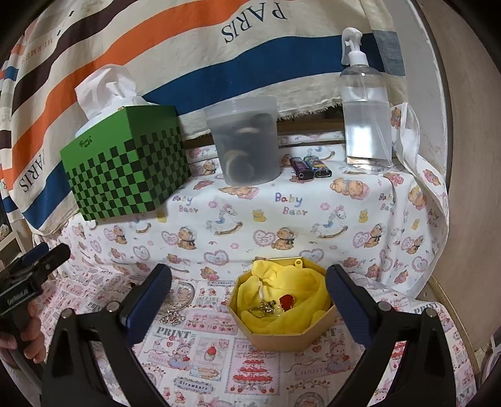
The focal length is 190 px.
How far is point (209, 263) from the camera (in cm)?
27.0
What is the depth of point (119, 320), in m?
0.056
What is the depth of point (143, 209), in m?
0.217
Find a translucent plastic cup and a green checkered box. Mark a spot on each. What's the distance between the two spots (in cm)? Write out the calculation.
Translucent plastic cup: at (242, 126), depth ≈ 19.9 cm
Green checkered box: at (127, 163), depth ≈ 18.8 cm
Gap across the image ≈ 14.1 cm
Depth gap = 19.9 − 18.8 = 1.1 cm
Straight-line distance = √(gap across the image² + depth gap²) = √(14.1² + 1.1²) = 14.1 cm
